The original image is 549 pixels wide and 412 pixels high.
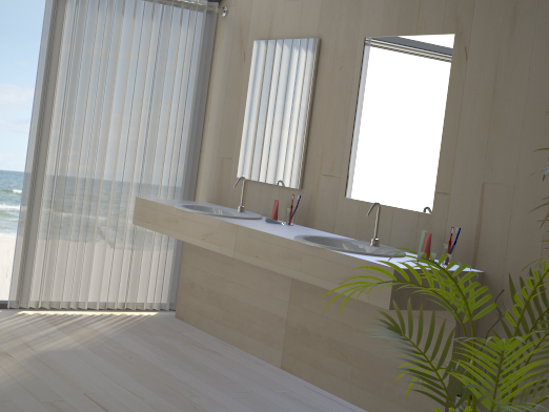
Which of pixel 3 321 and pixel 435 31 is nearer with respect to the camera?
pixel 435 31

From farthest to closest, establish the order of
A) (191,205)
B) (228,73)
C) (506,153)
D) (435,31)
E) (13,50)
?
(13,50) > (228,73) > (191,205) > (435,31) > (506,153)

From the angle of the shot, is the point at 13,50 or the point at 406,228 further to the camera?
the point at 13,50

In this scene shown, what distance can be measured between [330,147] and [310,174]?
224 millimetres

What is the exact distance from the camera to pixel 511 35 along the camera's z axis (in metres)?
4.18

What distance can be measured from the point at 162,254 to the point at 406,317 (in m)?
2.20

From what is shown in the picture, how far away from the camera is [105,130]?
579 cm

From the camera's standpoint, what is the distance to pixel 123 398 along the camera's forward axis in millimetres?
4211

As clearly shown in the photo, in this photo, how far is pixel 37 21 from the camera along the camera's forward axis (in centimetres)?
1534

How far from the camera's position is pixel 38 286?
18.6 feet

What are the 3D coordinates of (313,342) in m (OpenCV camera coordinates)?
(0.20, 0.71, 4.97)

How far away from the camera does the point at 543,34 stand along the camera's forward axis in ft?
13.3

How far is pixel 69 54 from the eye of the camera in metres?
5.57

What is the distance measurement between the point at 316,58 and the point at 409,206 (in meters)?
1.14

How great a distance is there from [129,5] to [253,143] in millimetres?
1180

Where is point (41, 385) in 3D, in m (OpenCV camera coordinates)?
(-1.06, 0.81, 4.23)

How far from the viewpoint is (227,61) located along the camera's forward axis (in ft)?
20.0

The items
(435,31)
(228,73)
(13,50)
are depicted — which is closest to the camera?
(435,31)

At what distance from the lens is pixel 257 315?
213 inches

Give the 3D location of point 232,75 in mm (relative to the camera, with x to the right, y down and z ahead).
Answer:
(-271, -855, 6036)

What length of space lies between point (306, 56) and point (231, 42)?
2.88 feet

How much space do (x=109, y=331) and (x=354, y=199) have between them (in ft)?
5.49

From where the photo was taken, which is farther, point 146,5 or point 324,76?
point 146,5
